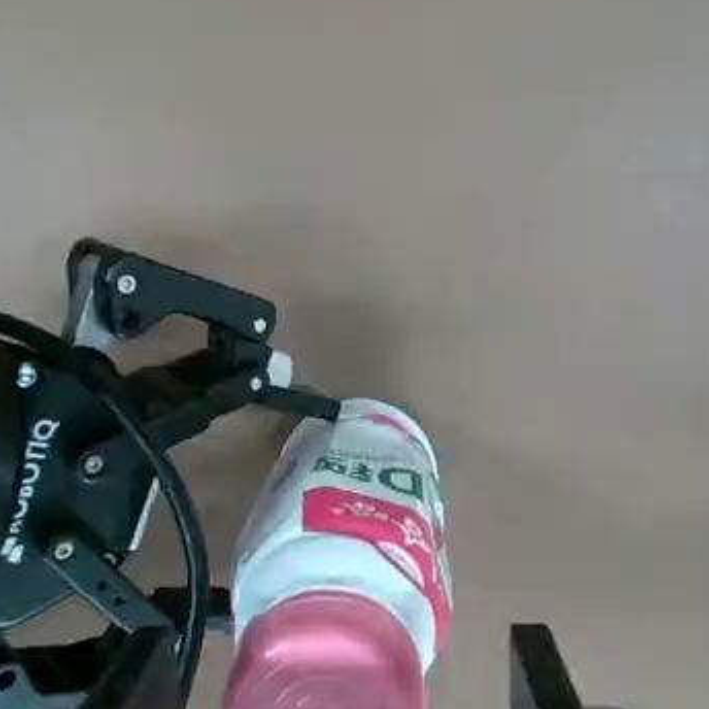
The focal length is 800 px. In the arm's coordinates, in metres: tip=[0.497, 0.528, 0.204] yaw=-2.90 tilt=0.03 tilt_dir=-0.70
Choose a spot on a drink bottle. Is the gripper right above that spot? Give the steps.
Drink bottle: pixel (351, 516)
Spot straight below the gripper: (348, 647)
Gap right in the image ≈ -0.002 m
Gap up in the image ≈ 0.017 m
Image right, in the arm's axes = (cos(yaw), sin(yaw)) = (cos(-2.90), sin(-2.90)) = (-0.971, -0.239)
Image up, in the arm's axes = (-sin(yaw), cos(yaw)) = (0.239, -0.971)
Move = gap right × image right + gap up × image up = -0.002 × (-0.971, -0.239) + 0.017 × (0.239, -0.971) = (0.006, -0.016) m
Target = tip + move = (0.497, 0.528) + (0.006, -0.016) = (0.503, 0.512) m
Length of the move = √(0.006² + (-0.016)²) = 0.017 m
Lined up (within 0.02 m)? 0.017 < 0.02, so yes
